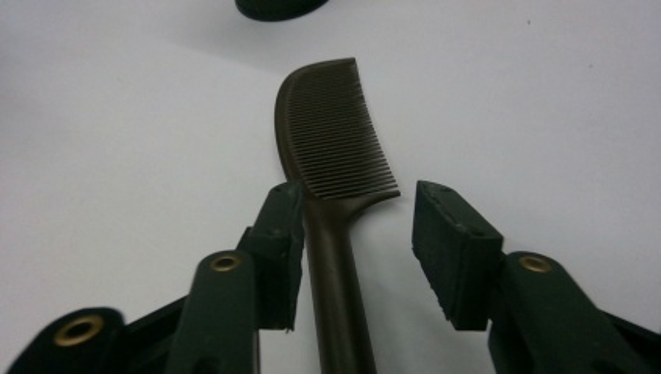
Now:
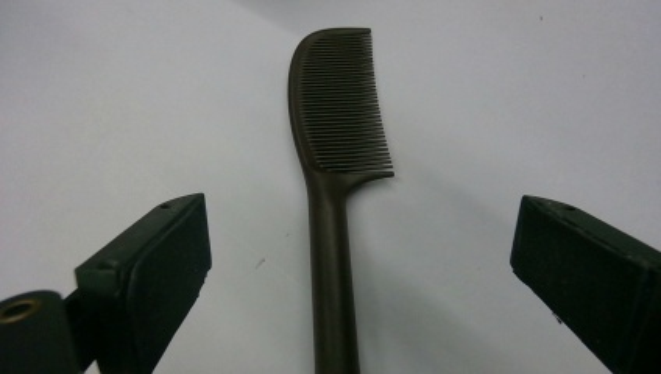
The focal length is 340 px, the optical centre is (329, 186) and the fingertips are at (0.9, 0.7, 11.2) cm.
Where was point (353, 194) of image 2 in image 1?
[355, 221]
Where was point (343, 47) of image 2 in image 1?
[329, 78]
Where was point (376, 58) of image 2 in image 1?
[364, 83]
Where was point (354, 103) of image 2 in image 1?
[346, 128]
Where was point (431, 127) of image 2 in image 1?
[433, 138]
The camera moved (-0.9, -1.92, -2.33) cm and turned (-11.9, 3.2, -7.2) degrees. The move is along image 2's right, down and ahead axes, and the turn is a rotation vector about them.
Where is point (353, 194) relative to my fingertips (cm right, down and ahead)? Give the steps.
In image 1: (355, 221)
Lens distortion: small
With the camera's turn undone = (355, 221) rotated by (11.9, -3.2, 7.2) degrees = (336, 152)
Shift in y = 152 - 194 = -42 px
Pixels from centre = 152 - 186 = -34 px
Depth = (focal length · move down - pixels from centre · move ahead) / shift = (340 · (-1.92) - (-34) · (-2.33)) / (-42) = (-652.8 - 79.22) / (-42) = -732.02 / (-42) = 17.4 cm
Right of the camera = (x - centre x) · depth / focal length = (353 - 329) · 17.4 / 340 = 1.2 cm
Down from the camera = (y - centre y) · depth / focal length = (194 - 186) · 17.4 / 340 = 0.4 cm
Offset = (right, down, depth) - fingertips = (1.2, 0.4, 17.4) - (0.9, 0.7, 11.2) = (0.3, -0.3, 6.2) cm
Would closing now pinch that exact spot? no
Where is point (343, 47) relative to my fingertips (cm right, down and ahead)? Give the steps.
In image 1: (329, 78)
Lens distortion: small
With the camera's turn undone = (329, 78) rotated by (11.9, -3.2, 7.2) degrees = (329, -7)
Shift in y = -7 - 47 = -54 px
Pixels from centre = -7 - 186 = -193 px
Depth = (focal length · move down - pixels from centre · move ahead) / shift = (340 · (-1.92) - (-193) · (-2.33)) / (-54) = (-652.8 - 449.69) / (-54) = -1102.49 / (-54) = 20.4 cm
Right of the camera = (x - centre x) · depth / focal length = (343 - 329) · 20.4 / 340 = 0.8 cm
Down from the camera = (y - centre y) · depth / focal length = (47 - 186) · 20.4 / 340 = -8.3 cm
Offset = (right, down, depth) - fingertips = (0.8, -8.3, 20.4) - (0.9, 0.7, 11.2) = (-0.1, -9.0, 9.2) cm
Would closing now pinch that exact spot? no
